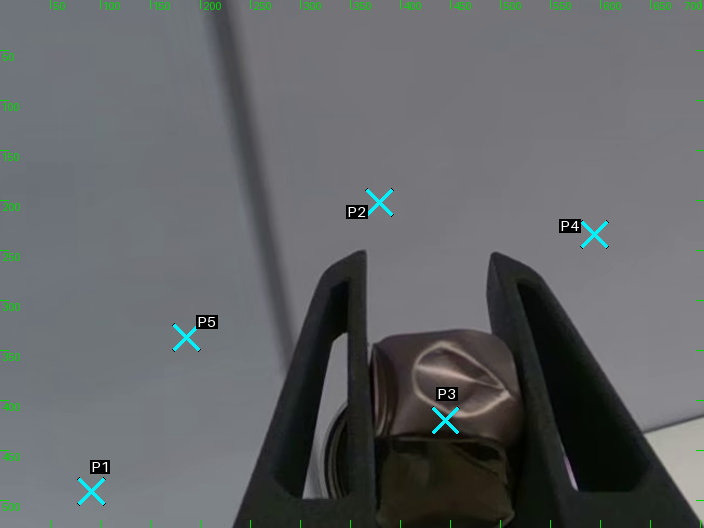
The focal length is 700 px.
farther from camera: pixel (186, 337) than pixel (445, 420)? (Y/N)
Y.
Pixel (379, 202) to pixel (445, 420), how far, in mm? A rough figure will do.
Pixel (445, 420) lies at a distance from pixel (379, 202) of about 157 millimeters.
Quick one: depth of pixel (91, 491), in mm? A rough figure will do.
Pixel (91, 491) lies at roughly 273 millimeters from the camera.
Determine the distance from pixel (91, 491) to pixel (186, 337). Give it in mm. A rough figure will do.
As the crow flies, pixel (91, 491) to pixel (186, 337) is 82 millimeters.
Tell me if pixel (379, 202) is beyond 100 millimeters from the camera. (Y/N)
Y.
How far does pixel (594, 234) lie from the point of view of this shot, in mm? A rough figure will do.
From where the picture was taken, pixel (594, 234) is about 274 millimeters away.
